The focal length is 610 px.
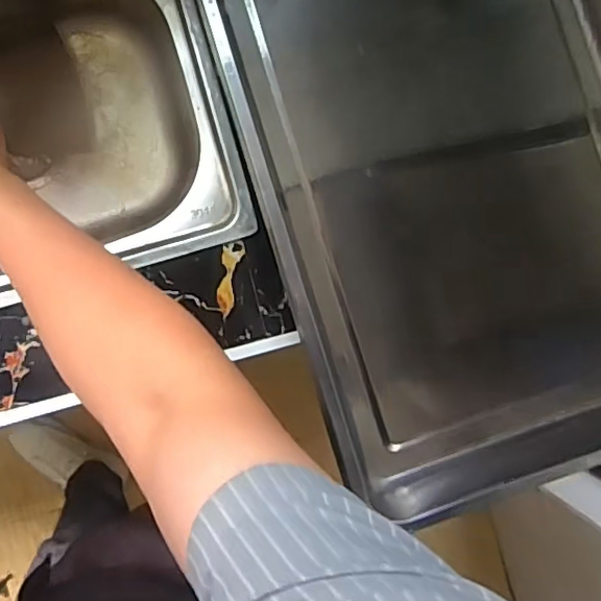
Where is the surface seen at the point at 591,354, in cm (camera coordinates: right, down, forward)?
(26.2, 4.1, 63.7)

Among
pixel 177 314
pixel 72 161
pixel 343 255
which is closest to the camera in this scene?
pixel 177 314

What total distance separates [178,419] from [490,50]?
1.529ft

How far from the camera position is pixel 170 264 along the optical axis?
588 mm

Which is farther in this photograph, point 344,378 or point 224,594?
point 344,378

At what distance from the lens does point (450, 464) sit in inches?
24.24

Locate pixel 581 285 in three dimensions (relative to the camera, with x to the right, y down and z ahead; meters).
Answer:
(0.258, -0.022, 0.631)

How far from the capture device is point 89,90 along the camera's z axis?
0.686m

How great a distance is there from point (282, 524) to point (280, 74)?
40.6cm

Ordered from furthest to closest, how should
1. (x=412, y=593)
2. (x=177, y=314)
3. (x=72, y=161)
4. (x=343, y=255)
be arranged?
1. (x=72, y=161)
2. (x=343, y=255)
3. (x=177, y=314)
4. (x=412, y=593)

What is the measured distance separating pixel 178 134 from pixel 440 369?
1.293 ft

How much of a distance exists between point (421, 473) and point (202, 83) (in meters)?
0.414

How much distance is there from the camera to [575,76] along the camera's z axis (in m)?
0.613

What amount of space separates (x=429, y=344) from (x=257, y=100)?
276 mm

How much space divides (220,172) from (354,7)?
0.204 m

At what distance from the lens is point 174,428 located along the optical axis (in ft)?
1.129

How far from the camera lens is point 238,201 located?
59.3 cm

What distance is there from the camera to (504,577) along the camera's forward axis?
4.823 feet

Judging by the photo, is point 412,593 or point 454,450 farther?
point 454,450

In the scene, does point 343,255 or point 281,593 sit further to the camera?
point 343,255

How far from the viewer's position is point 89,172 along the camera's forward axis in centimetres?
70.7

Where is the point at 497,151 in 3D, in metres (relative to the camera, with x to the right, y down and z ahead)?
(0.180, -0.142, 0.588)

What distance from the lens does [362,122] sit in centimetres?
56.7
